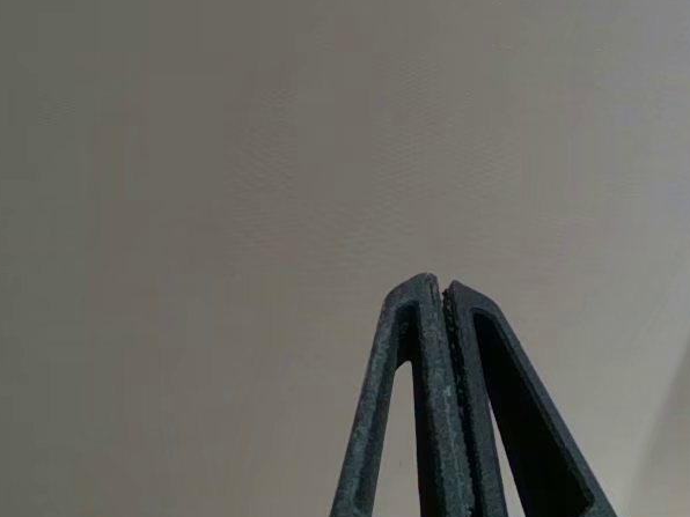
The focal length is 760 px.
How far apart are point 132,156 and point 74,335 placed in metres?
0.18

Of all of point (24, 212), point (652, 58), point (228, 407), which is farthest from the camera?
point (228, 407)

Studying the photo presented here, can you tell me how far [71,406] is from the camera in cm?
67.6

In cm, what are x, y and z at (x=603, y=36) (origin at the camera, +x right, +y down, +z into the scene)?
(15.9, -13.5, 47.2)

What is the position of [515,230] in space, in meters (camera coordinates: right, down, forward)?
(0.125, -0.019, 0.552)

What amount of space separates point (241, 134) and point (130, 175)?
0.285 ft

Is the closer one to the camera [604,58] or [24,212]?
[604,58]

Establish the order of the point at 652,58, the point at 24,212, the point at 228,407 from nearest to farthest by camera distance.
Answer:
the point at 652,58, the point at 24,212, the point at 228,407

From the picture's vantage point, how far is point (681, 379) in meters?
0.63

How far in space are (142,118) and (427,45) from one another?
193 mm

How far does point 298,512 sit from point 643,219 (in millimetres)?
442

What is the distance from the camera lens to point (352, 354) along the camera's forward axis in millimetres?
627

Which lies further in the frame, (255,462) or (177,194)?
(255,462)

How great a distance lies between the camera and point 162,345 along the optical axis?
2.071 ft

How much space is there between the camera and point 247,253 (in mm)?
576

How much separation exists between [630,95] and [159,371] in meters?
0.43

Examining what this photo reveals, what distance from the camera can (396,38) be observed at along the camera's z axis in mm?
480

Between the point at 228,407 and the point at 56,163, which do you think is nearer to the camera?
the point at 56,163

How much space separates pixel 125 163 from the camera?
0.54 meters

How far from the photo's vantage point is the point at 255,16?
47.8cm

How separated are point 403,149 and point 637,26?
163 millimetres

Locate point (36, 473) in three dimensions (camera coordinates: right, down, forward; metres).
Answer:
(-0.301, 0.211, 0.732)

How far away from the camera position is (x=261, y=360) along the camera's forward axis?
0.64m
